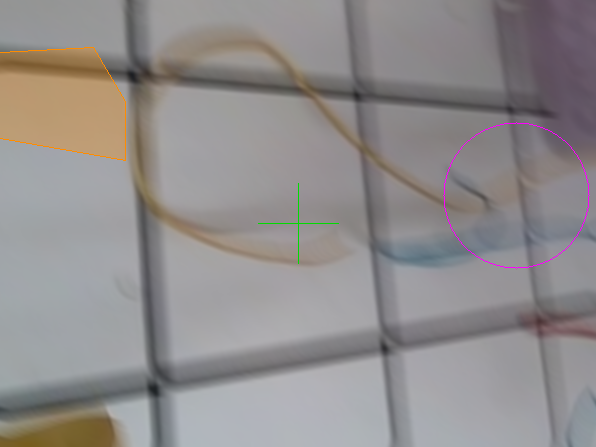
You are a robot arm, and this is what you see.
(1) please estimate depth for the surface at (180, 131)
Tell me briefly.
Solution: 0.299 meters from the camera.
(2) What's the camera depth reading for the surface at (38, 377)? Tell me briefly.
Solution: Approximately 0.263 meters.
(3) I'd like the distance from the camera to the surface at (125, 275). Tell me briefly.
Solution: Roughly 0.282 meters.
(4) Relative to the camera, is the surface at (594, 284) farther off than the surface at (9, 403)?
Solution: yes
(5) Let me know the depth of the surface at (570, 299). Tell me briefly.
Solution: 0.421 meters.
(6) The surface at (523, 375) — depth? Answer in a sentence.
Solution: The surface at (523, 375) sits about 0.393 meters away.
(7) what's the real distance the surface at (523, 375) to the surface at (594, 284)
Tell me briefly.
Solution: ~0.075 meters
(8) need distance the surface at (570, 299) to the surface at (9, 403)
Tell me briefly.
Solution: Straight line: 0.268 meters.
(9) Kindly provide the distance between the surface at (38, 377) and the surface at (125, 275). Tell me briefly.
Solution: Around 0.039 meters.
